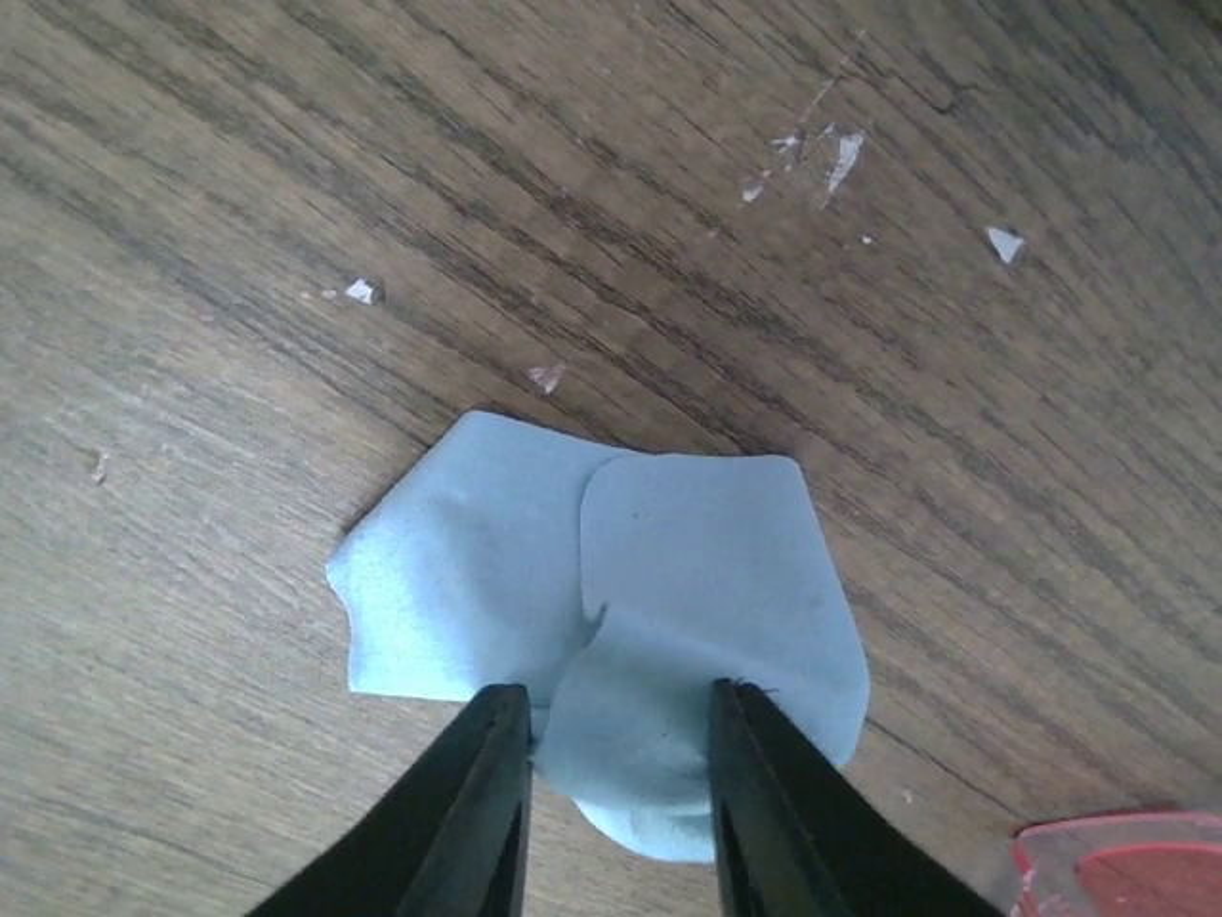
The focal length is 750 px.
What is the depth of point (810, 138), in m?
0.126
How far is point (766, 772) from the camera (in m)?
0.068
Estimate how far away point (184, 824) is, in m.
0.146
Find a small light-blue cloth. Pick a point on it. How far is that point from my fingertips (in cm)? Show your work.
Where the fingertips would meet: at (619, 727), depth ≈ 9.5 cm
Small light-blue cloth: at (604, 577), depth ≈ 11.4 cm
Ahead = object depth - fingertip depth = 11.4 - 9.5 = 1.9 cm
Right of the fingertips ≈ -0.2 cm
Down from the fingertips ≈ -1.6 cm
Straight-line distance = √(ahead² + right² + down²) = √(1.9² + (-0.2)² + (-1.6)²) = 2.5 cm
